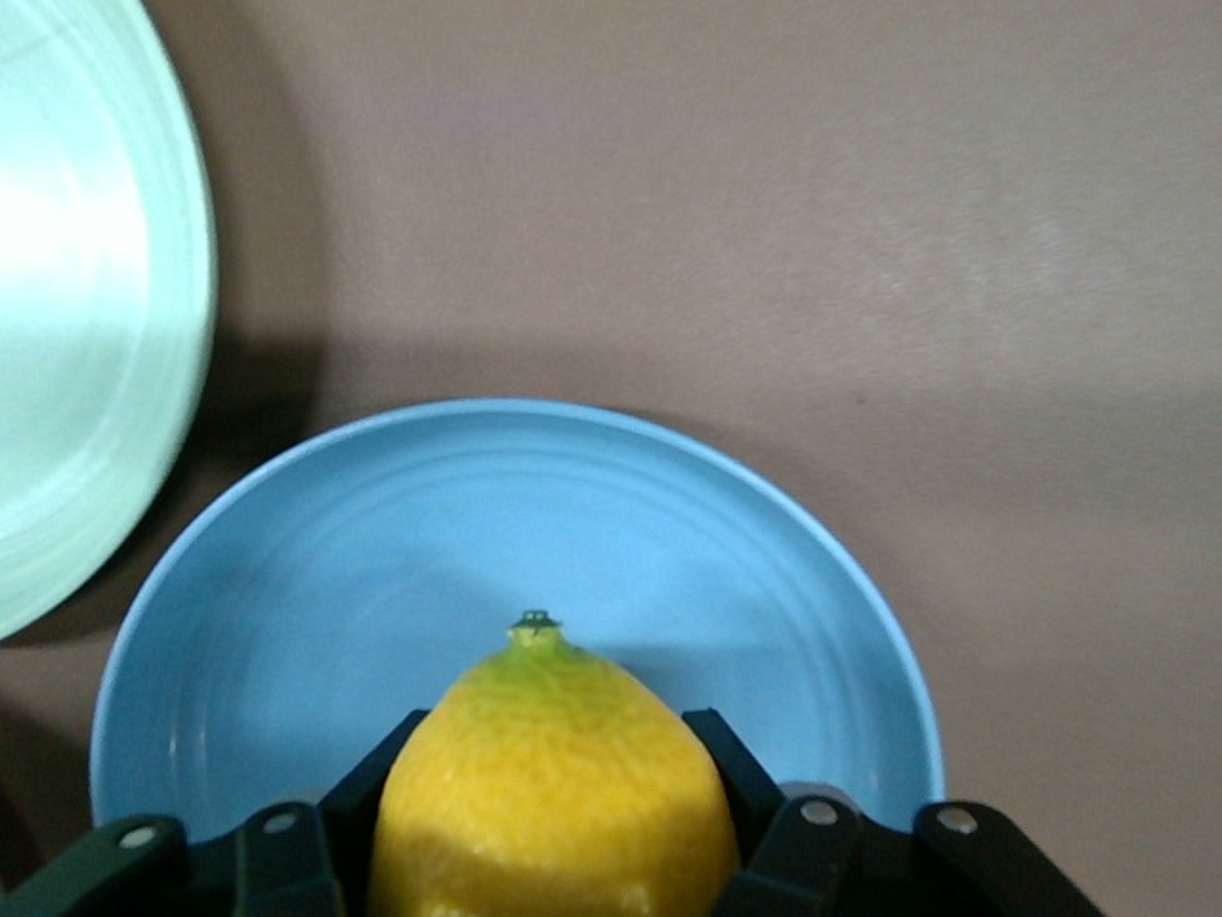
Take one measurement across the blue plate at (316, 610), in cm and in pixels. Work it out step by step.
Real span ≈ 16.7 cm
Edges: (124, 622), (889, 609)
Apparent span = sqrt((889 - 124)^2 + (622 - 609)^2) = 765 px
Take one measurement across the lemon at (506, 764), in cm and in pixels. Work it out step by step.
Real span ≈ 5.2 cm
Edges: (394, 764), (713, 764)
Apparent span = 713 - 394 = 319 px
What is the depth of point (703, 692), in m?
0.18
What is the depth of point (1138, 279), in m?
0.17
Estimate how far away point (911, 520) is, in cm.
18.4
